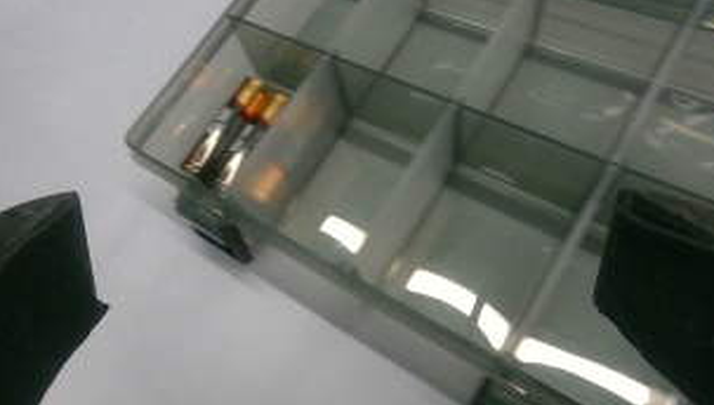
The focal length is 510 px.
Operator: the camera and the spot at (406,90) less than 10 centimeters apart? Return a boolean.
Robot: false
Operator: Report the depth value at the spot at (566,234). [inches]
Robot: 7.2 inches
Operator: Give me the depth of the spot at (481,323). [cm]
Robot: 17.6 centimeters
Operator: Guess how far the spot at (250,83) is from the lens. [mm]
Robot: 216 millimeters
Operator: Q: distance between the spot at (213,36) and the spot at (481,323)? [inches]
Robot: 5.7 inches
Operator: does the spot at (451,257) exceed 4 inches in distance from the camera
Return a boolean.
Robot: true
